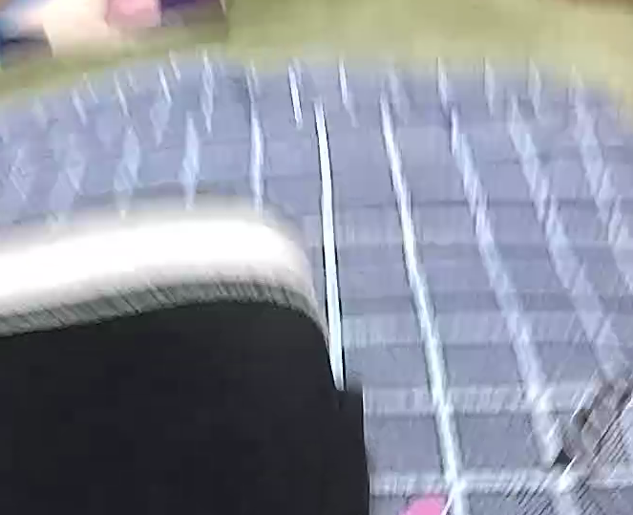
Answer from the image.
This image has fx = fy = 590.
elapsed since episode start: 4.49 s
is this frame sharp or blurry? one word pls blurry
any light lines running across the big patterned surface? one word yes
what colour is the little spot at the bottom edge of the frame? pink
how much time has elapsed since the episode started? 4.49 s
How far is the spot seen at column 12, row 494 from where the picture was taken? 0.145 m
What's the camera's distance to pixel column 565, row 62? 0.596 m
